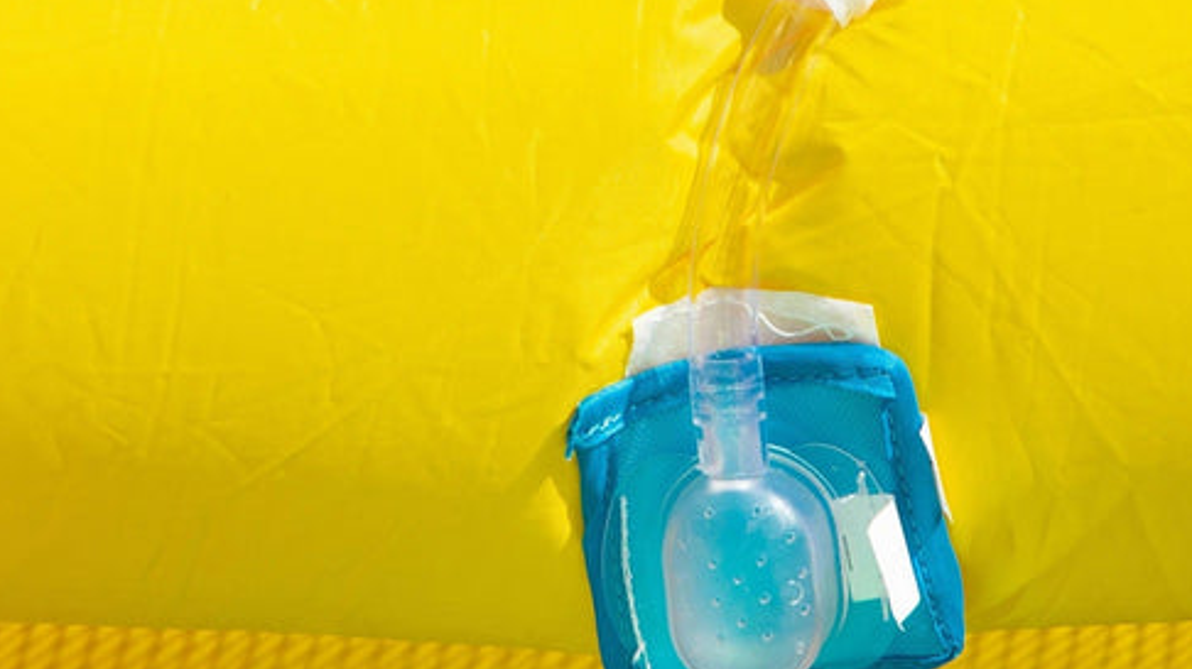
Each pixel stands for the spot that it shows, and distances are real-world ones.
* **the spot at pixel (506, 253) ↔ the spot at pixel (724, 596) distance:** 109 mm
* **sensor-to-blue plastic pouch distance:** 738 mm
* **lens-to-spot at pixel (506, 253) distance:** 738 mm
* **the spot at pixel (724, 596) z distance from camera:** 711 mm
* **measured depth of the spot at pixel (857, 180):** 737 mm
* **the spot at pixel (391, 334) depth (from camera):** 743 mm
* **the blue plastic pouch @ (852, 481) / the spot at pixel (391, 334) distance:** 128 mm
